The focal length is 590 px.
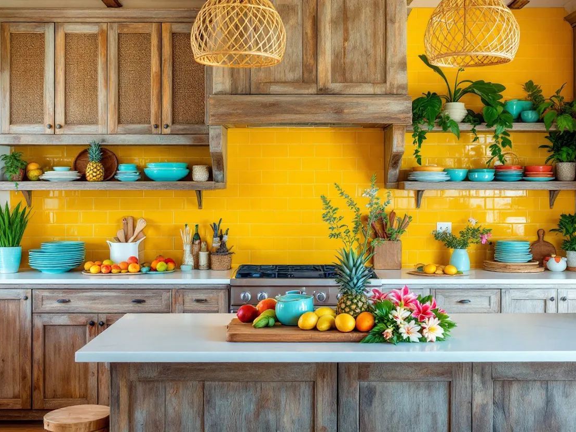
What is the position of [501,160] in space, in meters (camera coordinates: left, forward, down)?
(-1.66, 4.58, -0.43)

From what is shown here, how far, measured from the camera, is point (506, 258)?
15.2 feet

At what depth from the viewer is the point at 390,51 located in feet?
13.3

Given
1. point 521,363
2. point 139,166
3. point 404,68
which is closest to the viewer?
point 521,363

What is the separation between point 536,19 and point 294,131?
2169 mm

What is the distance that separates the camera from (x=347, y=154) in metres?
4.85

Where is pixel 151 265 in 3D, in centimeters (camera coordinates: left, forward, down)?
(105, 454, 38)

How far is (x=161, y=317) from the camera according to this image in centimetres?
284

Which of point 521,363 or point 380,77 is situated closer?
point 521,363

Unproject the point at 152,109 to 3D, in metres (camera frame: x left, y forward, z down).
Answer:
(1.02, 4.44, -0.80)

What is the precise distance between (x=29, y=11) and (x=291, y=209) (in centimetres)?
248

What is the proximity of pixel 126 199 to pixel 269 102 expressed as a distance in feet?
5.23

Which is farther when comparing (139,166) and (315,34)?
(139,166)

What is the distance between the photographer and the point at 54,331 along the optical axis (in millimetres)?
4162

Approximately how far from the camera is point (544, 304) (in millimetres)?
4170

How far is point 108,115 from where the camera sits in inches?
175

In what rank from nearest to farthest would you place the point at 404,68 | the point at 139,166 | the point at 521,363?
the point at 521,363
the point at 404,68
the point at 139,166

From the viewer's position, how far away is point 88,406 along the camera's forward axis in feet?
9.03

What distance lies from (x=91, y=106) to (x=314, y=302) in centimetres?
223

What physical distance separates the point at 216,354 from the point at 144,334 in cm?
47

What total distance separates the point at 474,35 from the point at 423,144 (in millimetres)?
930

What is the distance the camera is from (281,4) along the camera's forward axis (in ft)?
13.3

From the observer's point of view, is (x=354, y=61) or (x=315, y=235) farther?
(x=315, y=235)
